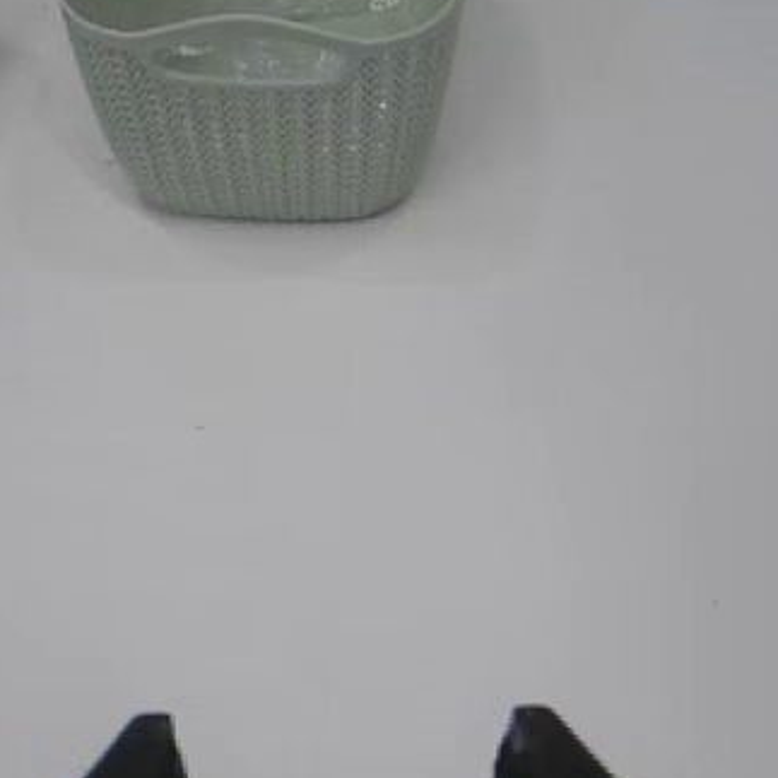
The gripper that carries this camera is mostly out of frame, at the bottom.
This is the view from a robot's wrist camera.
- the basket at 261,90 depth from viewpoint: 17 inches
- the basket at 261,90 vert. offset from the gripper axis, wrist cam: Up by 1 inch
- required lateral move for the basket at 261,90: Left
